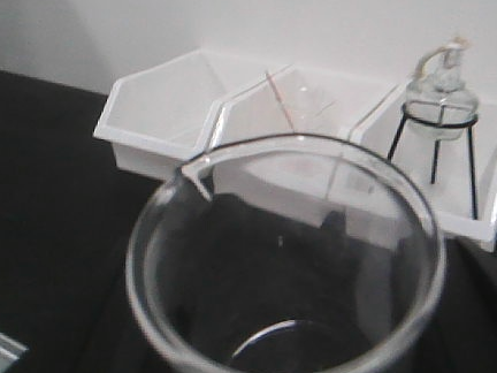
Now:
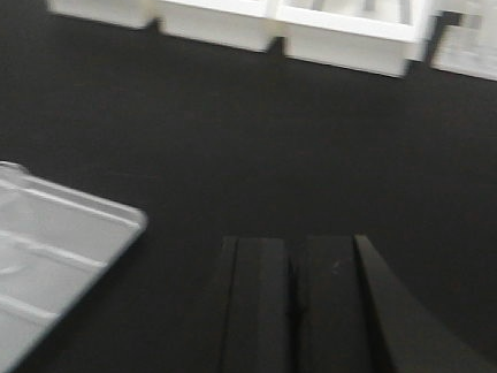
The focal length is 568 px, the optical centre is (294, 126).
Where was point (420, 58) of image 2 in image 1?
[490, 248]
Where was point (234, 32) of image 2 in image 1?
[294, 208]
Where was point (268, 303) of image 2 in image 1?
on the gripper
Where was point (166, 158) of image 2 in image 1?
hidden
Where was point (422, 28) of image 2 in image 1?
[492, 221]
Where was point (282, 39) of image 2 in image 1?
[342, 215]
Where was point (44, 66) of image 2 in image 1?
[102, 234]
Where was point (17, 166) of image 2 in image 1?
hidden
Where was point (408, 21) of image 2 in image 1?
[479, 211]
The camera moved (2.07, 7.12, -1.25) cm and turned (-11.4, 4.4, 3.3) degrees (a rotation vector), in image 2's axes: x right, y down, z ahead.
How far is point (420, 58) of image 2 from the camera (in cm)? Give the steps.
In image 1: (490, 248)
Lens distortion: small
Without the rotation = (490, 248) rotated by (11.4, -4.4, -3.3) degrees = (442, 122)
Disparity in y = 122 - 58 = 64 px
Pixels from centre = 122 - 126 = -4 px
Depth = (focal length * move down - pixels from centre * move ahead) / disparity = (568 * 7.12 - (-4) * (-1.25)) / 64 = (4044.16 - 5) / 64 = 4039.16 / 64 = 63.1 cm
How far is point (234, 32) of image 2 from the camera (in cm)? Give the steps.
In image 1: (294, 208)
Lens distortion: small
Without the rotation = (294, 208) rotated by (11.4, -4.4, -3.3) degrees = (252, 96)
Disparity in y = 96 - 32 = 64 px
Pixels from centre = 96 - 126 = -30 px
Depth = (focal length * move down - pixels from centre * move ahead) / disparity = (568 * 7.12 - (-30) * (-1.25)) / 64 = (4044.16 - 37.5) / 64 = 4006.66 / 64 = 62.6 cm
